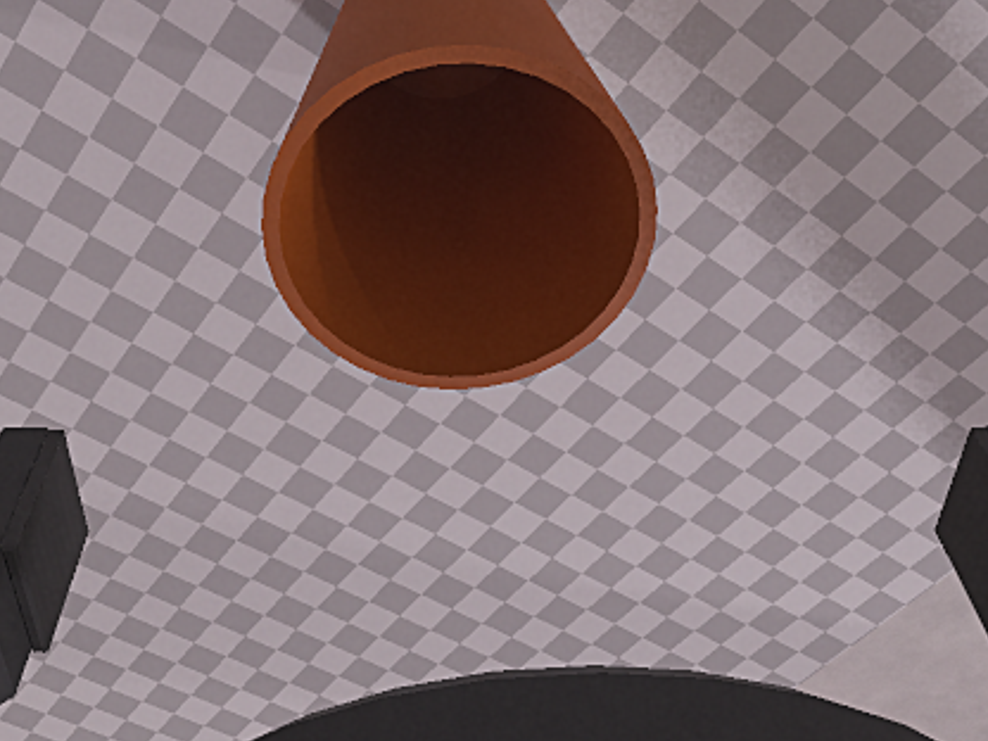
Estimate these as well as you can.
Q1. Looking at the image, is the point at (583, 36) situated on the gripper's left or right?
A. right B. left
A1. A. right

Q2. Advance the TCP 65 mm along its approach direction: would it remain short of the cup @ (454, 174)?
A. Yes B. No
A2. A. Yes

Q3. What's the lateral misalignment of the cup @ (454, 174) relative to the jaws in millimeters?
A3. Left: 4 mm.

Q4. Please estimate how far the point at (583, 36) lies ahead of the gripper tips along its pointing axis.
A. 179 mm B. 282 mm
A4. A. 179 mm

